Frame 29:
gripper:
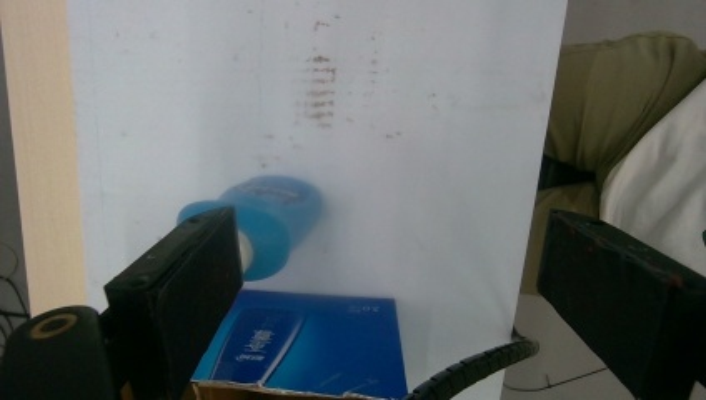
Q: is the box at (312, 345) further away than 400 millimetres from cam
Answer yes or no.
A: no
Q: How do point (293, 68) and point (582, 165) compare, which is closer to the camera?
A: point (293, 68)
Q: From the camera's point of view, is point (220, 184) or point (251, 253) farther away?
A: point (220, 184)
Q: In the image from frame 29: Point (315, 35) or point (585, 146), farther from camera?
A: point (585, 146)
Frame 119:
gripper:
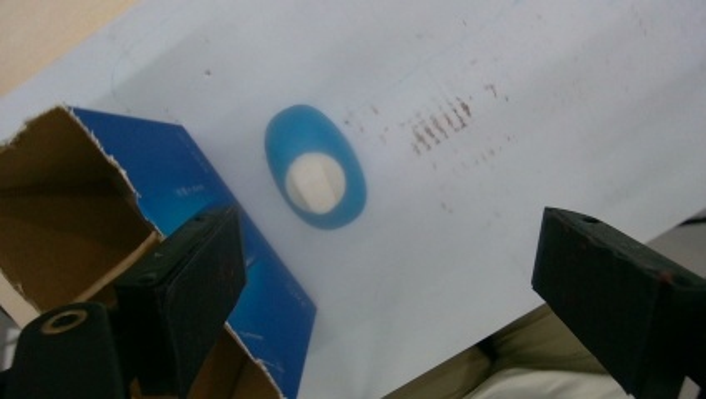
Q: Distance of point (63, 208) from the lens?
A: ~293 millimetres
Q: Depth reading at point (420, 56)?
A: ~367 millimetres
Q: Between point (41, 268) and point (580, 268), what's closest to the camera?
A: point (580, 268)
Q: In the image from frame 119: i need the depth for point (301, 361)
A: ~295 millimetres
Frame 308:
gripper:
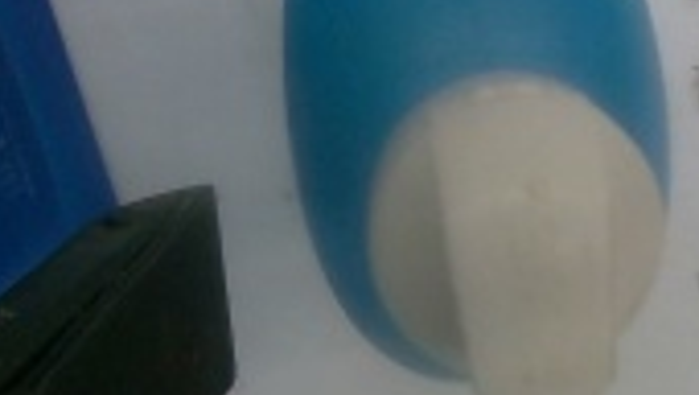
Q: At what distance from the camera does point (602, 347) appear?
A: ~93 millimetres
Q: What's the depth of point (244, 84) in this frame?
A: ~279 millimetres
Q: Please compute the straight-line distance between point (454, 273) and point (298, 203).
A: ~198 millimetres
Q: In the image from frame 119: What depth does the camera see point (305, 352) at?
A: ~310 millimetres
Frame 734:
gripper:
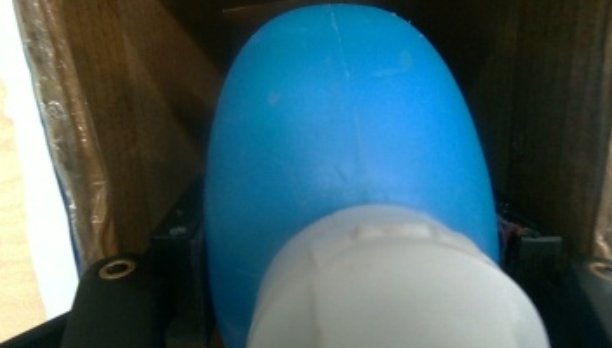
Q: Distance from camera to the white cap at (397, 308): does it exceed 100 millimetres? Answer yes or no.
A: no
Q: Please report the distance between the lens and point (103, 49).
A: ~103 millimetres
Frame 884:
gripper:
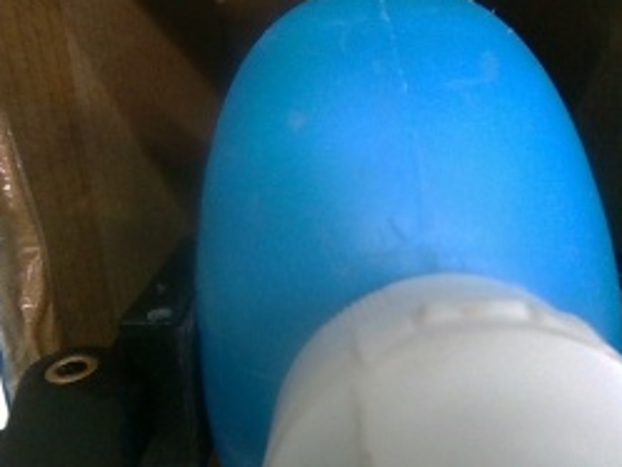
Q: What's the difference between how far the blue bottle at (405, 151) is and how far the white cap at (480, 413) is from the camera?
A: ~23 millimetres
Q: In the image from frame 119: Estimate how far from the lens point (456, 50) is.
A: ~366 millimetres
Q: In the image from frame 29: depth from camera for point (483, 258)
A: ~398 millimetres
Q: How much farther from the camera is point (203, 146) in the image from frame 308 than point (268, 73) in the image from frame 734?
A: 212 millimetres
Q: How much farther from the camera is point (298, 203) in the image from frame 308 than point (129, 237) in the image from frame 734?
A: 204 millimetres
